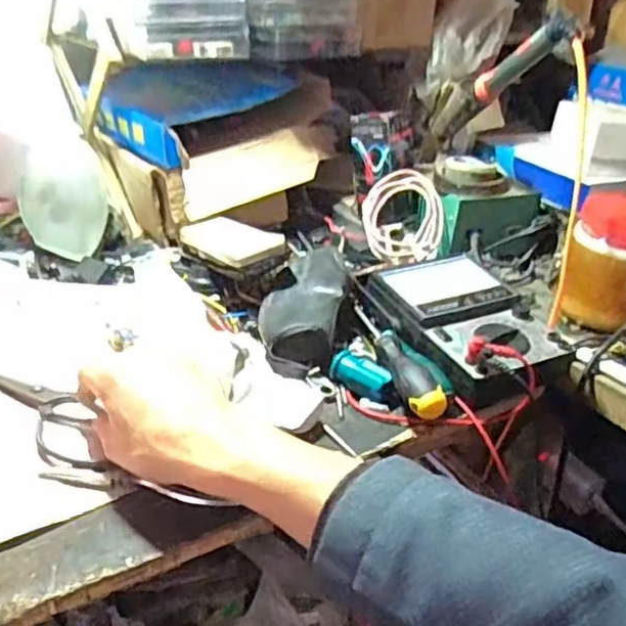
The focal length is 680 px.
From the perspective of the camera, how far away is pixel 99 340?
59.3 cm

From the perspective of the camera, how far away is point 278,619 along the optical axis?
53.4cm

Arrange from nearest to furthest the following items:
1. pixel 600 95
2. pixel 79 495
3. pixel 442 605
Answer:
pixel 442 605
pixel 79 495
pixel 600 95

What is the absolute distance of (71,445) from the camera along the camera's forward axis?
49.0 cm

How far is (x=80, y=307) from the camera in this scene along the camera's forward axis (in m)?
0.638

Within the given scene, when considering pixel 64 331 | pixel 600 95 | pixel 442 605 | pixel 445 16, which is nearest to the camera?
pixel 442 605

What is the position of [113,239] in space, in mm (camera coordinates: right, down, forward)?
(-218, -78, 750)

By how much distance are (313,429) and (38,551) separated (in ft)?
0.685

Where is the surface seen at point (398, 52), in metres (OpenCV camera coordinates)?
(0.102, -0.311, 0.862)

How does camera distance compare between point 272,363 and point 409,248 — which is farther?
point 409,248

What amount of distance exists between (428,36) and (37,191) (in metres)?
0.472

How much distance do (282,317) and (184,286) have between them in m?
0.118

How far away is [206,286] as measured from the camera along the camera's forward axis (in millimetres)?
667

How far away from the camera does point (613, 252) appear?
0.612 metres

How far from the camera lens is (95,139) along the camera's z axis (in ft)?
2.650

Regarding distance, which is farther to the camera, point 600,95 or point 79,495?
point 600,95

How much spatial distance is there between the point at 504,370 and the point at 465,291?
4.83 inches

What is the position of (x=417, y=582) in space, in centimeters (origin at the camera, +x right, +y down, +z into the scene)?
(5.0, 13.0, 31.9)

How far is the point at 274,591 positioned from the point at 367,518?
236 millimetres

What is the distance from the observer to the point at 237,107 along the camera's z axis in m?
0.733

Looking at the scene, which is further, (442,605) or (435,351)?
(435,351)

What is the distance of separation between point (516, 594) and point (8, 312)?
1.713 ft

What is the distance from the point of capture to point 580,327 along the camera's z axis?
64.7 cm
